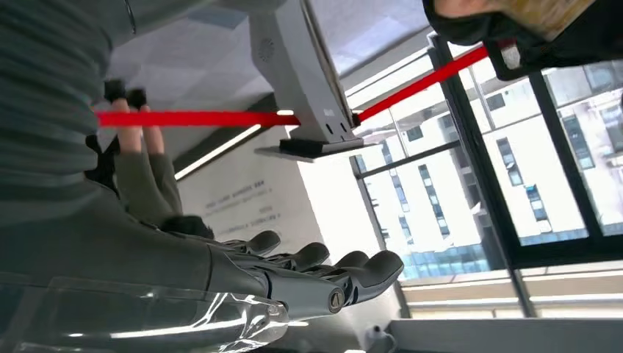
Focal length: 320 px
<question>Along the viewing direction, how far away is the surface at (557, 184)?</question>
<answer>Depth: 3090 mm.</answer>
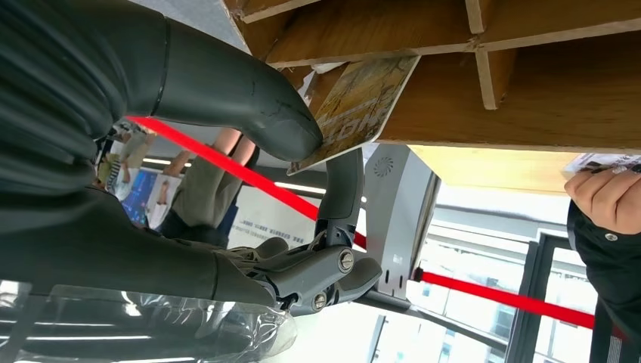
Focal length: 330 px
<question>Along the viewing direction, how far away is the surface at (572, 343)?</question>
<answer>Depth: 2941 mm.</answer>
